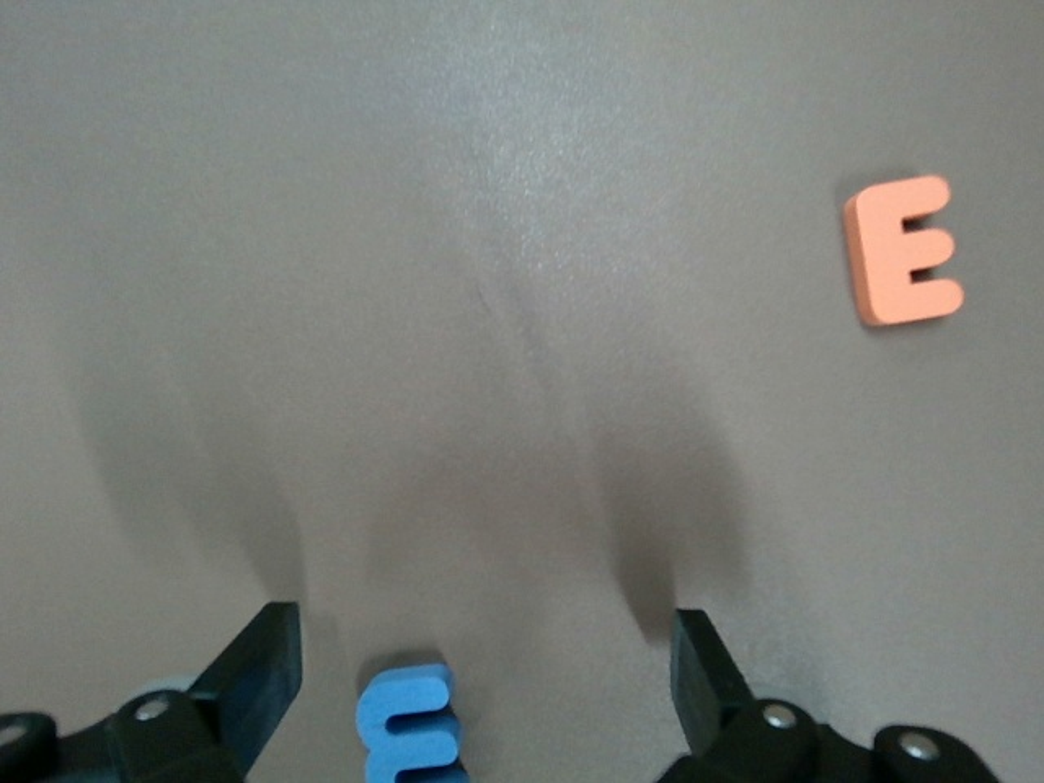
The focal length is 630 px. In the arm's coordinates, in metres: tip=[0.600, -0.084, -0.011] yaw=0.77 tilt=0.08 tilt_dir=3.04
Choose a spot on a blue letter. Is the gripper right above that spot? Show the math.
Blue letter: pixel (405, 729)
Spot straight below the gripper: (487, 637)
Error right in the picture ≈ -0.020 m
Error up in the picture ≈ -0.019 m
Picture right, in the arm's axes = (cos(yaw), sin(yaw)) = (cos(0.77), sin(0.77)) = (0.718, 0.696)
Picture up, in the arm's axes = (-sin(yaw), cos(yaw)) = (-0.696, 0.718)
Move = error right × picture right + error up × picture up = -0.020 × (0.718, 0.696) + (-0.019) × (-0.696, 0.718) = (-0.001, -0.028) m
Goal = tip + move = (0.600, -0.084) + (-0.001, -0.028) = (0.599, -0.112) m
Distance to move = √((-0.001)² + (-0.028)²) = 0.028 m
Lined up (within 0.02 m)? 0.028 ≥ 0.02, so no
